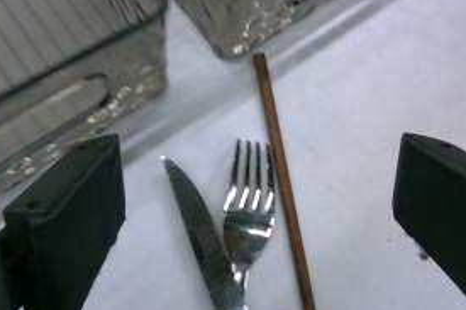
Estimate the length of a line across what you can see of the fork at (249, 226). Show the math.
True size: about 6.9 cm
Opposite edges: (249, 143), (249, 276)
Size in pixels = 276 - 143 = 133 px
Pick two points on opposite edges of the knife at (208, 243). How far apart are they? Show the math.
True size: about 1.3 cm
Opposite edges: (194, 249), (219, 240)
Size in pixels = sqrt((219 - 194)^2 + (249 - 240)^2) = 27 px
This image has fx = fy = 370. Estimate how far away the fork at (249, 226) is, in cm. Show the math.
Depth = focal length * true size / size in pixels = 370 * 6.9 / 133 = 19.2 cm
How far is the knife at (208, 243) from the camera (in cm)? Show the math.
Depth = focal length * true size / size in pixels = 370 * 1.3 / 27 = 17.8 cm
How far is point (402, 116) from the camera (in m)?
0.223
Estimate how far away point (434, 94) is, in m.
0.230
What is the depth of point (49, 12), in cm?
20.9
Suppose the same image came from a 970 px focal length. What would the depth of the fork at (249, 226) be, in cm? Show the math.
Depth = focal length * true size / size in pixels = 970 * 6.9 / 133 = 50.3 cm
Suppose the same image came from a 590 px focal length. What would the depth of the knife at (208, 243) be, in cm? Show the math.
Depth = focal length * true size / size in pixels = 590 * 1.3 / 27 = 28.4 cm
